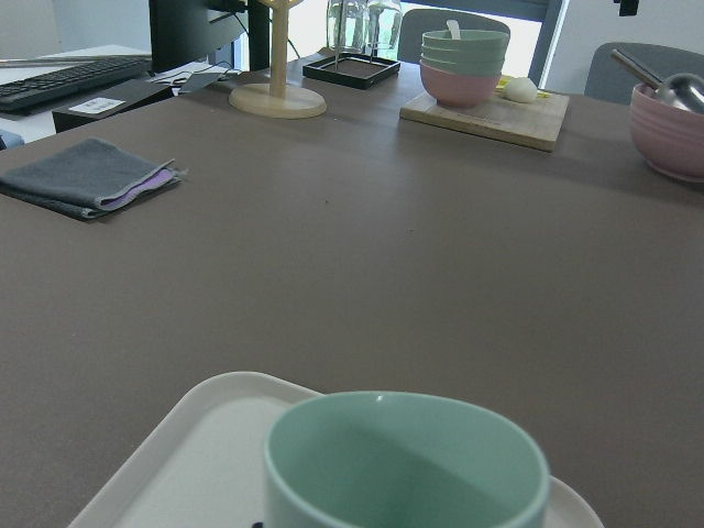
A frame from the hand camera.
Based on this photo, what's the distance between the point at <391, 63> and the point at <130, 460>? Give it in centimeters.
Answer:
98.3 centimeters
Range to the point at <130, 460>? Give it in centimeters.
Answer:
24.1 centimeters
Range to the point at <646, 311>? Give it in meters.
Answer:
0.416 meters
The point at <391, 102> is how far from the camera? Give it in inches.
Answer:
34.1 inches
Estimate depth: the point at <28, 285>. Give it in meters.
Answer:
0.361 meters
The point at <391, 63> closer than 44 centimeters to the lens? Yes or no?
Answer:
No
